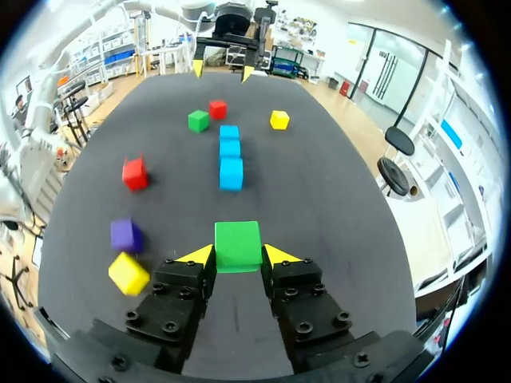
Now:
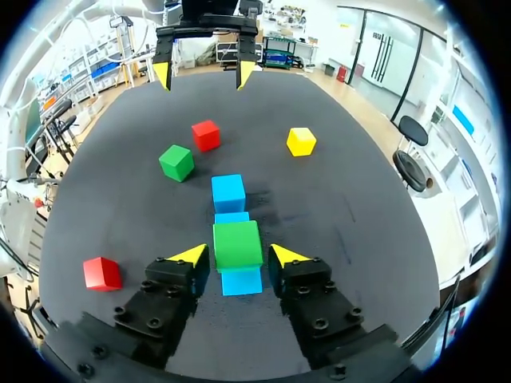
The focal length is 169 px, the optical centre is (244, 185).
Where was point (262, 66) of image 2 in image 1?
[268, 73]
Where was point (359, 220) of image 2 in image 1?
[316, 168]
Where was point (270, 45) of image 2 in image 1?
[278, 53]
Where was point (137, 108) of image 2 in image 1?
[164, 89]
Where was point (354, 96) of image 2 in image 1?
[355, 111]
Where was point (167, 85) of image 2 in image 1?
[199, 75]
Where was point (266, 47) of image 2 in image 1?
[274, 55]
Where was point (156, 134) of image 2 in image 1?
[181, 106]
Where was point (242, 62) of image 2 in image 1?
[246, 66]
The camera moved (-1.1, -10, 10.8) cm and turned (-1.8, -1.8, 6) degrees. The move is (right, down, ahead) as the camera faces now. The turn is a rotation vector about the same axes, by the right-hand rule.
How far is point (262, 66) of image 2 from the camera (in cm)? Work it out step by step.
In image 1: (268, 73)
Lens distortion: too large to triangulate
Depth by eye ~ 293.9 cm
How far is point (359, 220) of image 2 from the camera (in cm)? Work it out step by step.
In image 1: (316, 168)
Lens distortion: too large to triangulate
Depth by eye ~ 17.8 cm
